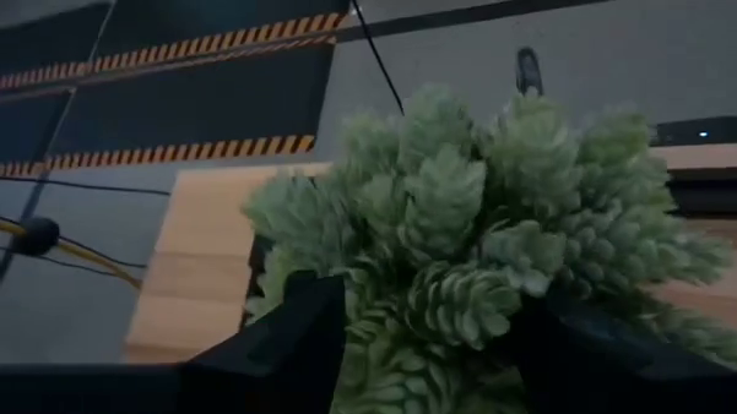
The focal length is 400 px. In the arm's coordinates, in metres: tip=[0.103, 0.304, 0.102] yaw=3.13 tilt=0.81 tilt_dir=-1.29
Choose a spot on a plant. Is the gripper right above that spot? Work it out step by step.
Plant: at (565, 213)
Where the gripper would land: (432, 293)
Offset right in the image ~ 0.036 m
Offset up in the image ~ 0.012 m
Image right, in the arm's axes = (cos(yaw), sin(yaw)) = (cos(3.13), sin(3.13)) = (-1.000, 0.012)
Image up, in the arm's axes = (-sin(yaw), cos(yaw)) = (-0.012, -1.000)
Move = offset right * image right + offset up * image up = 0.036 * (-1.000, 0.012) + 0.012 * (-0.012, -1.000) = (-0.036, -0.012) m
Target = tip + move = (0.103, 0.304) + (-0.036, -0.012) = (0.067, 0.292) m
Distance to move = sqrt((-0.036)**2 + (-0.012)**2) = 0.038 m
Lined up (within 0.02 m)? 0.038 >= 0.02, so no
